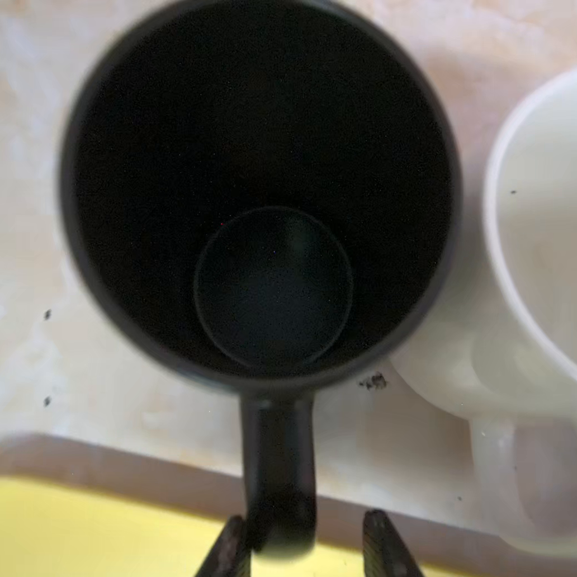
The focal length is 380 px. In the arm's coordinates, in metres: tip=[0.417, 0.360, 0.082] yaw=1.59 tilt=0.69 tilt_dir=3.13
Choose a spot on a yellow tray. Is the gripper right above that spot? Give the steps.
Yellow tray: pixel (45, 569)
Going straight down, the gripper lands at: (300, 533)
Gap right in the image ≈ -0.096 m
Gap up in the image ≈ -0.027 m
Image right, in the arm's axes = (cos(yaw), sin(yaw)) = (cos(1.59), sin(1.59)) = (-0.019, 1.000)
Image up, in the arm's axes = (-sin(yaw), cos(yaw)) = (-1.000, -0.019)
Move = gap right × image right + gap up × image up = -0.096 × (-0.019, 1.000) + (-0.027) × (-1.000, -0.019) = (0.029, -0.095) m
New position = tip + move = (0.417, 0.360) + (0.029, -0.095) = (0.446, 0.265) m
Length of the move = √(0.029² + (-0.095)²) = 0.099 m
Lined up (within 0.02 m)? 0.099 ≥ 0.02, so no
